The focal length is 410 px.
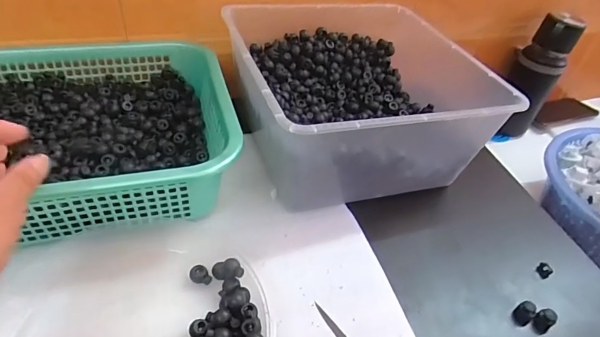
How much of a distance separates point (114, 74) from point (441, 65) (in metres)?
0.456

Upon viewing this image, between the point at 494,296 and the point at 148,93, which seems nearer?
the point at 494,296

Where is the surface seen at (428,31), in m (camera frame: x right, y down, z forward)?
(0.182, -0.194, 0.582)

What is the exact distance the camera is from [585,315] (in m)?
0.427

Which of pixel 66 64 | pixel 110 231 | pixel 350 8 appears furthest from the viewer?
pixel 350 8

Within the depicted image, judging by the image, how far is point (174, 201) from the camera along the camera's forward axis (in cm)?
41.1

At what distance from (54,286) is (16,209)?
0.540 ft

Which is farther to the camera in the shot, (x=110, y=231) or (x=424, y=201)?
(x=424, y=201)

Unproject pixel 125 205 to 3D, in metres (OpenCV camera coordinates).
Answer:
(-0.172, 0.036, 0.395)

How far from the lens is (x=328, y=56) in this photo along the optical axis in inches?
23.85

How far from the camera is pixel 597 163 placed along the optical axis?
2.003ft

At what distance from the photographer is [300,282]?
0.414 m

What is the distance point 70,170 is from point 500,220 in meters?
0.507

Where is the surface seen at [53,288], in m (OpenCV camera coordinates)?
(-0.237, 0.116, 0.383)

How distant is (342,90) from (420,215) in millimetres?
213

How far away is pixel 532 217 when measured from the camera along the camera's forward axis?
1.724 ft

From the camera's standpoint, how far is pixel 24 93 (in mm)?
531

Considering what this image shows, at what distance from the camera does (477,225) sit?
515 millimetres

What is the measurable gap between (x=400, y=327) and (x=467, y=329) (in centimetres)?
7.9

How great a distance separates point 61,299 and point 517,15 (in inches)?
33.81

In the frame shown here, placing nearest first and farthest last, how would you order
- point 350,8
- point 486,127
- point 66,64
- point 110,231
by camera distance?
point 110,231
point 486,127
point 66,64
point 350,8

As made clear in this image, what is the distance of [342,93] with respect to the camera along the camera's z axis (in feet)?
1.975

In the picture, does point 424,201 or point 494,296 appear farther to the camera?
point 424,201
